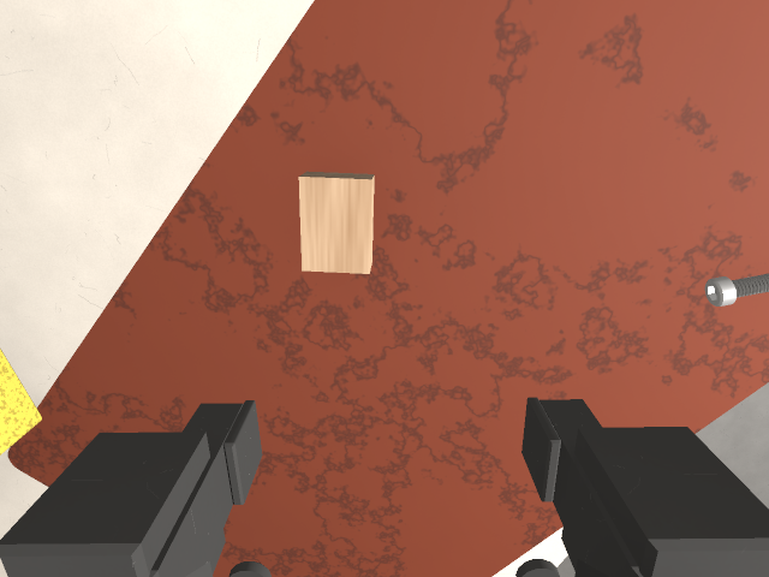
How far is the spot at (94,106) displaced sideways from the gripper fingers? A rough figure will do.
Left: 5 in.
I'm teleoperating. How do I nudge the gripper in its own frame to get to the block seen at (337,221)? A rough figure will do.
Left: 1 in, then up: 1 in, then forward: 4 in.
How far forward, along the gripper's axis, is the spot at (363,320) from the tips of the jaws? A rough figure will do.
~4 in.
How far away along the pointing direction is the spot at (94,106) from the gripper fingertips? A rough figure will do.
~5 in.
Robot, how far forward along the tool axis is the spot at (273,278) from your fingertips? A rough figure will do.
~4 in.
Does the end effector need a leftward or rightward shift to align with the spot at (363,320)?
Left.
